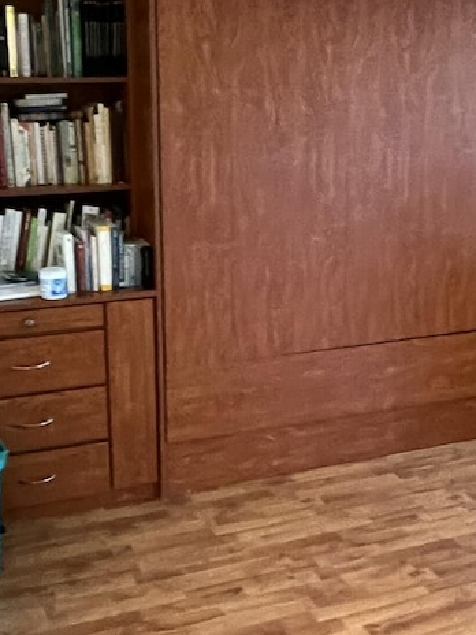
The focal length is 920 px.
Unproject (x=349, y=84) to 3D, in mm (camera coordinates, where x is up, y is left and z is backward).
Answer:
(797, -381, -3121)

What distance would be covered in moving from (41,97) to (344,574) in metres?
1.84

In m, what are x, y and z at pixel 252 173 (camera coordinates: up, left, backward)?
(0.48, -0.05, -3.08)

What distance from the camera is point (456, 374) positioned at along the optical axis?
3.55m

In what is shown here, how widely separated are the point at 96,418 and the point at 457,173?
1566mm

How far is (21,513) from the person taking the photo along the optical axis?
10.1 feet

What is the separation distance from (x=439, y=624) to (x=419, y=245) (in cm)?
141

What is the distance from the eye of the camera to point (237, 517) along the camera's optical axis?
310 centimetres

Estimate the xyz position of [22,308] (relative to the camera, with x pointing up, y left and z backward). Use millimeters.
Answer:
(28, 666, -2901)

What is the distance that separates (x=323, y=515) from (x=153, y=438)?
634mm

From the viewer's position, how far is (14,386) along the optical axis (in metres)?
2.96

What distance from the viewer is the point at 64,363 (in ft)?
9.84

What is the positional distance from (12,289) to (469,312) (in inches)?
66.7

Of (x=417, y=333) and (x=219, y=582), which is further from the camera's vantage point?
(x=417, y=333)

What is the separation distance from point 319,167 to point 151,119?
0.60 metres

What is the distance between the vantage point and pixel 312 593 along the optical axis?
2.66m

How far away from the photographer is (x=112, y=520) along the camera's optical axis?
311 centimetres

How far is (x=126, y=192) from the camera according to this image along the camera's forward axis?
3318mm

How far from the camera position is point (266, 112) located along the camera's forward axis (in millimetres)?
3049

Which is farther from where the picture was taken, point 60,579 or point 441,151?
point 441,151

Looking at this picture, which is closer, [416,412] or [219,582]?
[219,582]
